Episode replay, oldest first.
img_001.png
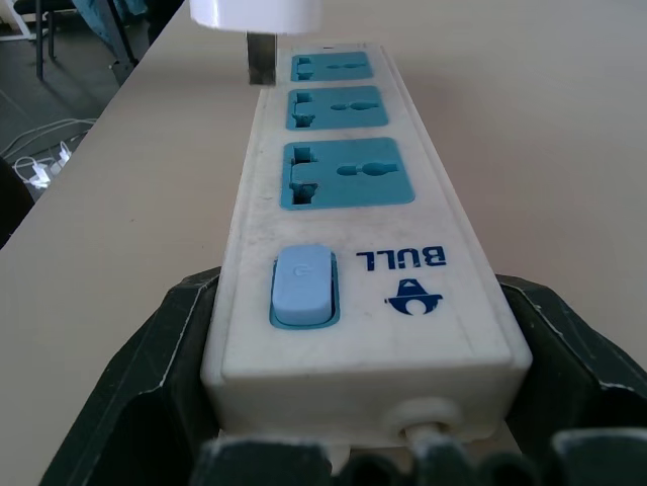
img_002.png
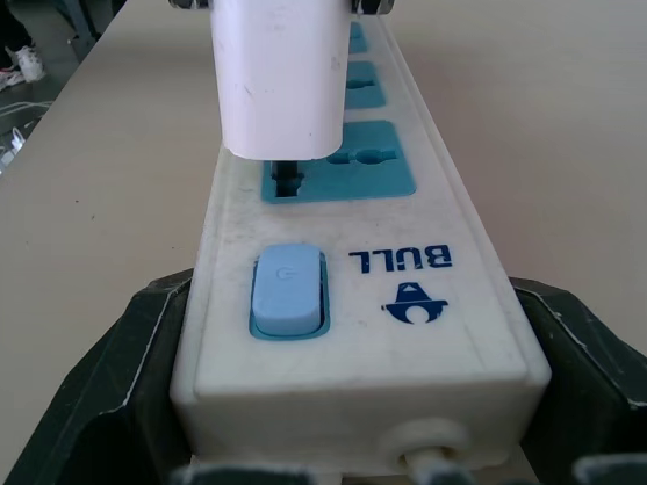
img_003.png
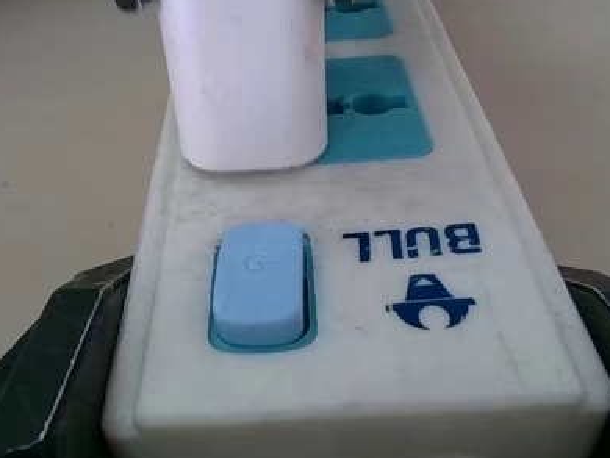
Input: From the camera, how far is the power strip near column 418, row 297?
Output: about 74 millimeters
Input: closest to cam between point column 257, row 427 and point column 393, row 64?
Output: point column 257, row 427
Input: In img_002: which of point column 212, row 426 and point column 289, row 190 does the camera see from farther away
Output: point column 289, row 190
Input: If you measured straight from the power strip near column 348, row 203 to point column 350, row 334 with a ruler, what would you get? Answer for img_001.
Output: about 35 millimeters
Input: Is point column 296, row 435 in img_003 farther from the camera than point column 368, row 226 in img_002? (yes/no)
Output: no
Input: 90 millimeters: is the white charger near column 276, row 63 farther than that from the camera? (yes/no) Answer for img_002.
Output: no
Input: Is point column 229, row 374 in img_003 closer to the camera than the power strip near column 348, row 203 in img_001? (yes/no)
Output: yes
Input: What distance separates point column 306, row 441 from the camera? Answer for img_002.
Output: about 71 millimeters
